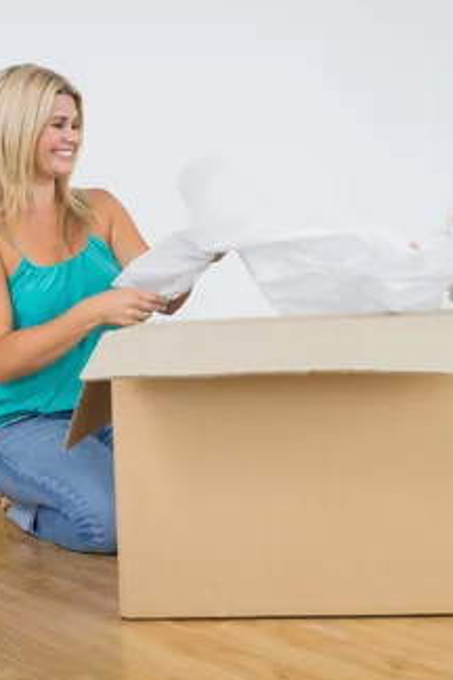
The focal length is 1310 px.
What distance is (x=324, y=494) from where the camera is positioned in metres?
1.44

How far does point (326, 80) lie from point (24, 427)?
2047mm

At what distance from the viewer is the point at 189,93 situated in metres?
3.45

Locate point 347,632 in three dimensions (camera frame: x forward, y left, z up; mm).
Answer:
(1408, -128, -310)

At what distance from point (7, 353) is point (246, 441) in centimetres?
50

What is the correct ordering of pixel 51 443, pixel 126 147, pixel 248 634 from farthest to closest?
pixel 126 147 > pixel 51 443 > pixel 248 634

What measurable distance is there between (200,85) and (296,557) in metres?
2.21

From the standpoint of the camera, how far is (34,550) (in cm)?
187

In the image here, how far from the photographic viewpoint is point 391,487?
4.68 ft

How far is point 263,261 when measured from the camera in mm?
1557

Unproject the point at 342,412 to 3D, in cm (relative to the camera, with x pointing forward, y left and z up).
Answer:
(143, -13, -8)

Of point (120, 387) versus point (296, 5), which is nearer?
point (120, 387)

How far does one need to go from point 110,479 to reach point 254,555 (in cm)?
41

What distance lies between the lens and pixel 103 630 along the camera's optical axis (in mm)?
1474

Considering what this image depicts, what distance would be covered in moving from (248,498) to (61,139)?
719 millimetres

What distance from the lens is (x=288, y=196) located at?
144 inches

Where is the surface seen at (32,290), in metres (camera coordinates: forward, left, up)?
(1.90, 0.28, 0.07)

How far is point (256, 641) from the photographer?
4.59ft

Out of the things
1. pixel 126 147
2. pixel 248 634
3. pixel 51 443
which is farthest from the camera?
pixel 126 147

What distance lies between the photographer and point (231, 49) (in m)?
3.52

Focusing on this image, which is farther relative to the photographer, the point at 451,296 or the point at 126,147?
the point at 126,147

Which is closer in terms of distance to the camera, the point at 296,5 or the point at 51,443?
the point at 51,443

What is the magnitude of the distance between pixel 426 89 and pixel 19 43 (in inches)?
47.7
